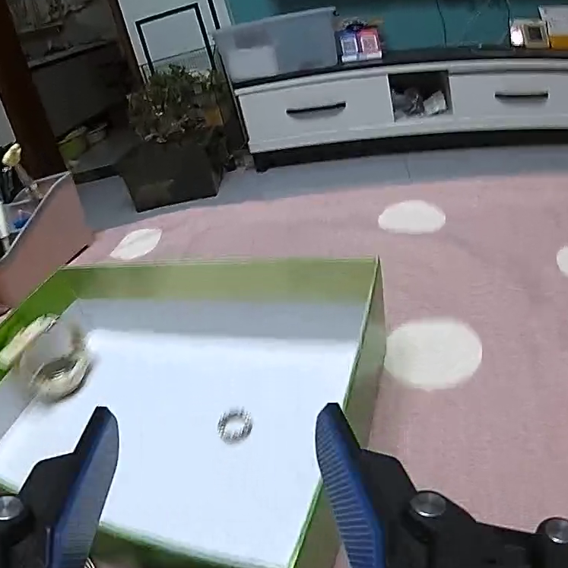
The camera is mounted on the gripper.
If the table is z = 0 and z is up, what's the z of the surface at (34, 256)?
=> 1.5 in
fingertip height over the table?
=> 5.2 in
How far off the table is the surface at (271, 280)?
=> 2.2 in
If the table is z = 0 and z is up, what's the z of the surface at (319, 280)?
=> 2.3 in
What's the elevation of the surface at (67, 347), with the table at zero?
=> 1.1 in
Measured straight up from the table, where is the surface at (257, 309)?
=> 1.3 in
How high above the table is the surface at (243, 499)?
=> 0.0 in
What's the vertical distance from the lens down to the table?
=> 9.1 in
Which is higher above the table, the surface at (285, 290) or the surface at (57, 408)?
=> The surface at (285, 290)
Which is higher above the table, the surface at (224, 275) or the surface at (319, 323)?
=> The surface at (224, 275)
